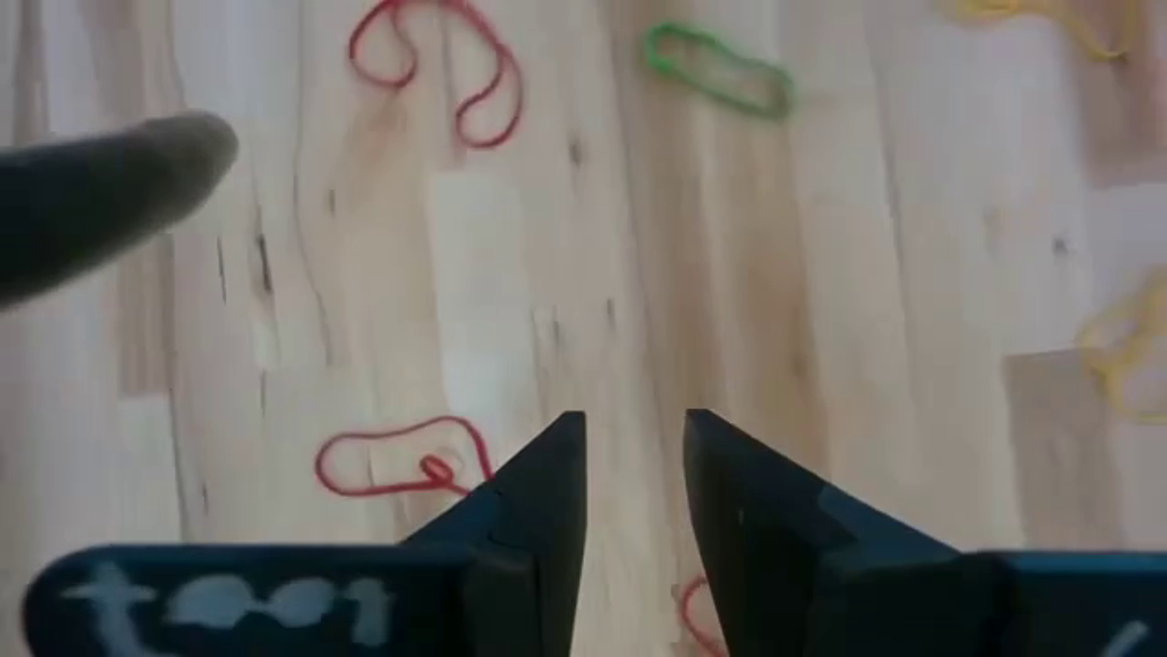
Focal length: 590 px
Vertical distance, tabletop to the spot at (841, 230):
0 centimeters
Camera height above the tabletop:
27 centimeters
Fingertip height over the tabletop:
16 centimeters
